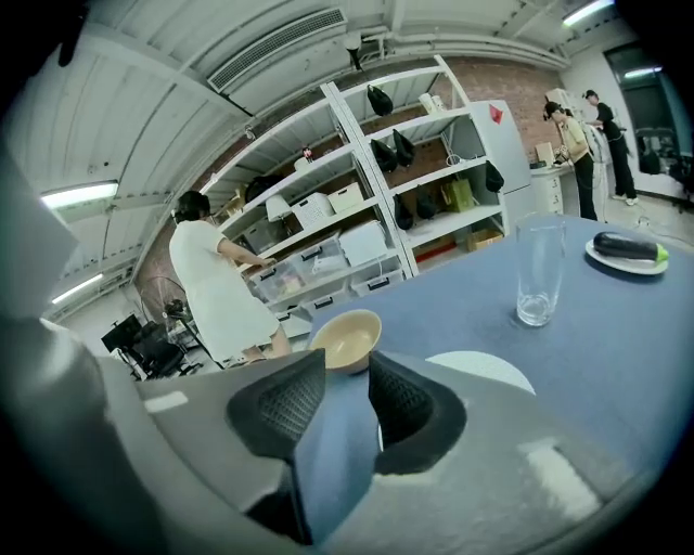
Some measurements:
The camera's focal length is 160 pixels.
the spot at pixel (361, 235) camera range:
112.1 centimeters
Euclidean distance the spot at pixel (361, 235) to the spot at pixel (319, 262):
38.0 centimeters
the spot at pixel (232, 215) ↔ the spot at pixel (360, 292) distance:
136.5 centimeters
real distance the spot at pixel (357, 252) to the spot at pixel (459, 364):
105.2 centimeters
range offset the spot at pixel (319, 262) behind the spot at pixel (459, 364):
108.8 centimeters
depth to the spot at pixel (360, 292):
128.2 centimeters
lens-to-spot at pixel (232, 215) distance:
130.7 centimeters
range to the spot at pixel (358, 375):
21.2 centimeters
